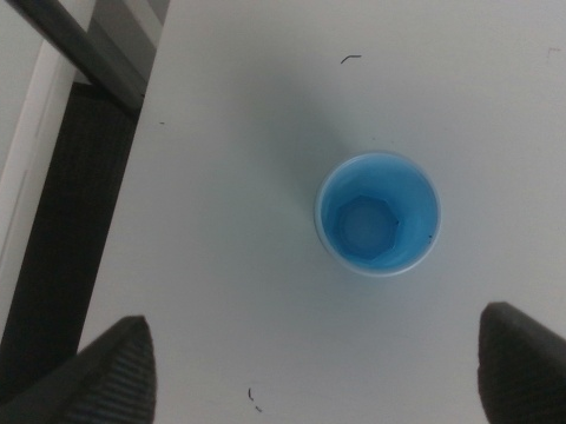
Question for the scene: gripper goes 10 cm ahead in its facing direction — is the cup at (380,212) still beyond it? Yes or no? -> yes
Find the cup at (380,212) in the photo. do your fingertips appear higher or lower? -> In the photo, the fingertips appear lower than the cup at (380,212).
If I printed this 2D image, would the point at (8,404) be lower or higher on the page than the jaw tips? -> In the 2D image, the point at (8,404) appears lower than the jaw tips.
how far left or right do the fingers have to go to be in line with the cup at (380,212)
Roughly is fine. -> Approximately 0.05 m right.
